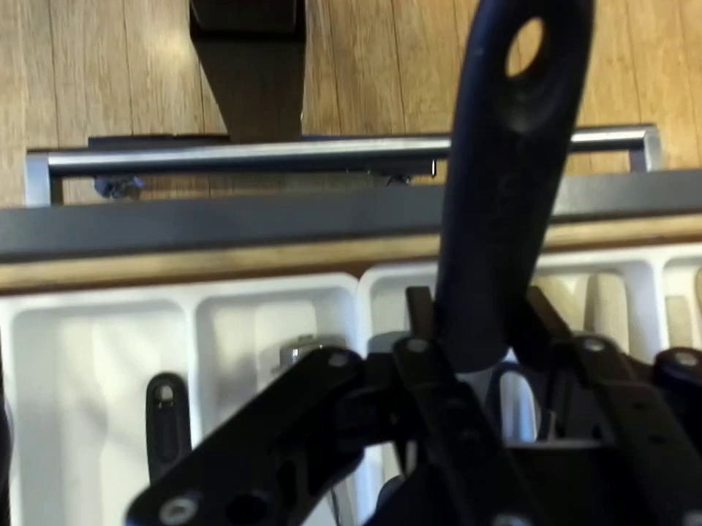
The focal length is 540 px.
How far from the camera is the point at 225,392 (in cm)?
33.0

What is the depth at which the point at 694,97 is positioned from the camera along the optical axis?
1211 mm

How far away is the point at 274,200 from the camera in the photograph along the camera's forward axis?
0.786 feet

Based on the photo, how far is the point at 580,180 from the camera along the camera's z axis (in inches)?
9.96

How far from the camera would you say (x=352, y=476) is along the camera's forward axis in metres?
0.322

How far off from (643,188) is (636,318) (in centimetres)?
11.6

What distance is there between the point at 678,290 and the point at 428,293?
29.2 cm

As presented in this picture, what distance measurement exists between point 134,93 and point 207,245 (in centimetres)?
96.7

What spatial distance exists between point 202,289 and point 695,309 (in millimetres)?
327

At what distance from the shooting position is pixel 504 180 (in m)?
0.115

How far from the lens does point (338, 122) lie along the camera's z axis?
1113 millimetres

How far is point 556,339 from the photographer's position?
0.132 meters

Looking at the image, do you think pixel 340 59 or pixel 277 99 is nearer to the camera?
pixel 277 99

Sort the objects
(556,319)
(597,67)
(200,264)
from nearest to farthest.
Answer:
(556,319) < (200,264) < (597,67)

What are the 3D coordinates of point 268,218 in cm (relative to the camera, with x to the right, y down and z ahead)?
(-3.7, -2.0, 23.9)

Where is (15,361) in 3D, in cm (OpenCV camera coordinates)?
(-17.2, 5.1, 28.4)

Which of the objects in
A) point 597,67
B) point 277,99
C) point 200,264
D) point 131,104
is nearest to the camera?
point 200,264

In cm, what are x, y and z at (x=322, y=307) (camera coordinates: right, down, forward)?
(-1.8, 2.8, 33.6)

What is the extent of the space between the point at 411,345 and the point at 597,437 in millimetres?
44

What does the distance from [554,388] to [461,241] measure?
0.044m

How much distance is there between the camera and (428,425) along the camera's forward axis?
0.091 m

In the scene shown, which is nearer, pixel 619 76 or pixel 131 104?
pixel 131 104

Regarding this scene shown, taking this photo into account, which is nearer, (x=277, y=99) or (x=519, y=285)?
(x=519, y=285)
